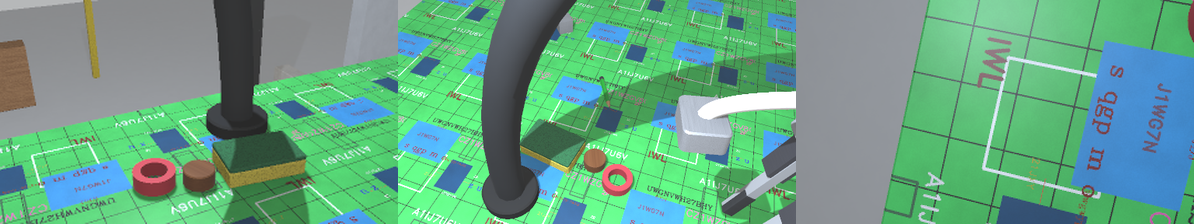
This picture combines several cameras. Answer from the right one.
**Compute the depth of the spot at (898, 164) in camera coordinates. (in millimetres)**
Its depth is about 299 millimetres.

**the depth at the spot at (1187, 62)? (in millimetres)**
Approximately 273 millimetres.

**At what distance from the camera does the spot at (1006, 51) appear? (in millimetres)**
289 millimetres, roughly.

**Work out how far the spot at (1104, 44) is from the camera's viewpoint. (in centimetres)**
I'd say 28.0 centimetres.

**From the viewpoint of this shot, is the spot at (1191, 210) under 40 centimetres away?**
Yes.

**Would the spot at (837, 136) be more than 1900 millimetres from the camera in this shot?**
No.

